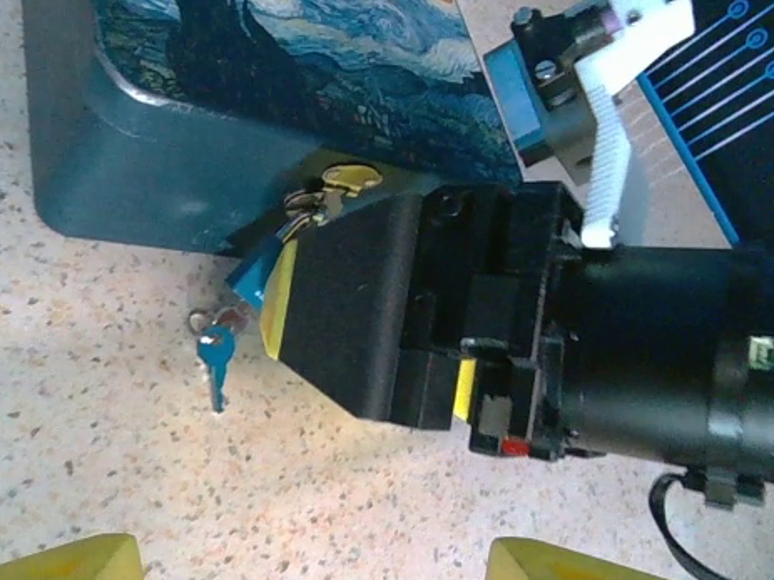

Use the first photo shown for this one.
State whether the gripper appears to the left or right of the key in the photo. right
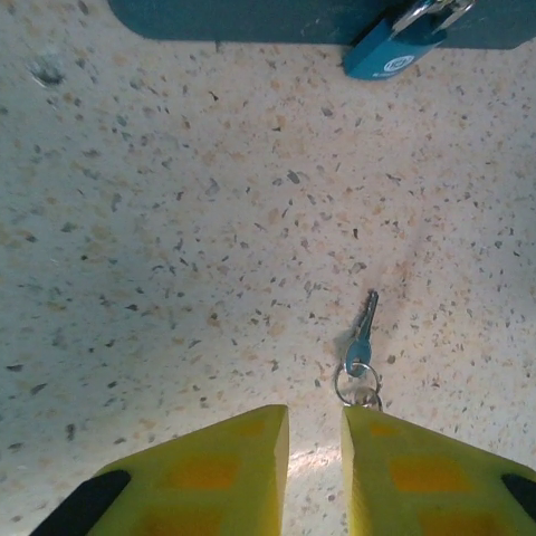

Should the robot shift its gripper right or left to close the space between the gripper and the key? right
